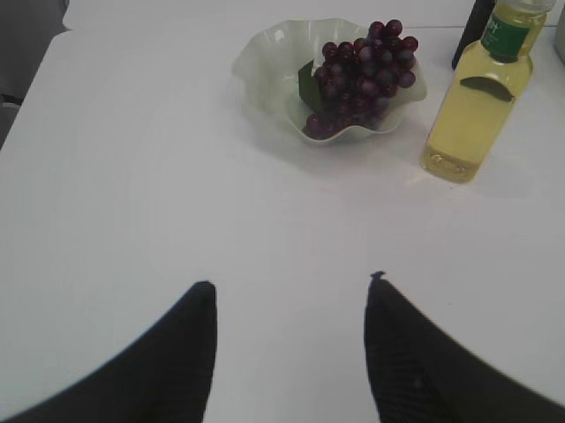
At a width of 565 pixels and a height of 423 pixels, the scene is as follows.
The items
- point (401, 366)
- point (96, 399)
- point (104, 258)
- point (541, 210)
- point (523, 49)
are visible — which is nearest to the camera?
point (96, 399)

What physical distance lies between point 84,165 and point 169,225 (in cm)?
12.7

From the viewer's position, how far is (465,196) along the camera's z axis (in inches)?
17.92

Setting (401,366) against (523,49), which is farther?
(523,49)

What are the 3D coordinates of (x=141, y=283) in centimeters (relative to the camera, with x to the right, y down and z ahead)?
(-12.4, 7.6, 38.2)

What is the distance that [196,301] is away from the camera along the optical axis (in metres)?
0.103

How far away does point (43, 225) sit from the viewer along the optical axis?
0.418 metres

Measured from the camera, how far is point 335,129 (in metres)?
0.481

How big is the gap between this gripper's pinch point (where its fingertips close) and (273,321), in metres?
0.255

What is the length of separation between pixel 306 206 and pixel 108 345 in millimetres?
216

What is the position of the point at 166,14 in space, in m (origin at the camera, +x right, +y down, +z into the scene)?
(-0.173, -0.271, 0.648)

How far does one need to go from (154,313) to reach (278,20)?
18.50 inches

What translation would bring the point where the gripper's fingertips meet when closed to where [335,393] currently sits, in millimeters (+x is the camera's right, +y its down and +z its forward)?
(38, 117, 211)

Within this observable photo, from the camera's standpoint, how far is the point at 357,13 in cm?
66.7

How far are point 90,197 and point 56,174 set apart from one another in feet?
0.173

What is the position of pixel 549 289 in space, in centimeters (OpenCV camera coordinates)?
(23.8, 8.3, 39.2)

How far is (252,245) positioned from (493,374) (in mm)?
340

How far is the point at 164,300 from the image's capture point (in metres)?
0.373

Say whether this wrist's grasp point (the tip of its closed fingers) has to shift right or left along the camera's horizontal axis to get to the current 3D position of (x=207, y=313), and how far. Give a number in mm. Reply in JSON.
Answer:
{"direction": "left", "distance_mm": 21}

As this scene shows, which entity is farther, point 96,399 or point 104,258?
point 104,258

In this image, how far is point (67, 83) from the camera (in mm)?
547

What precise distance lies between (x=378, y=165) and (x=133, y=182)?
0.858 ft

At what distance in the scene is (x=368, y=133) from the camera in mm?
457

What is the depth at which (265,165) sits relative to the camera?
472 mm

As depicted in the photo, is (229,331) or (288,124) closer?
(229,331)

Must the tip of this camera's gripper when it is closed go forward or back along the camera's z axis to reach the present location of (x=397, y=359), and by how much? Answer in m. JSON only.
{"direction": "back", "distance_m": 0.029}

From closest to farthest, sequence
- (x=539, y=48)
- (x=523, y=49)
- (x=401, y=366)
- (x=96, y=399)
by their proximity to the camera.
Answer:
(x=96, y=399), (x=401, y=366), (x=523, y=49), (x=539, y=48)
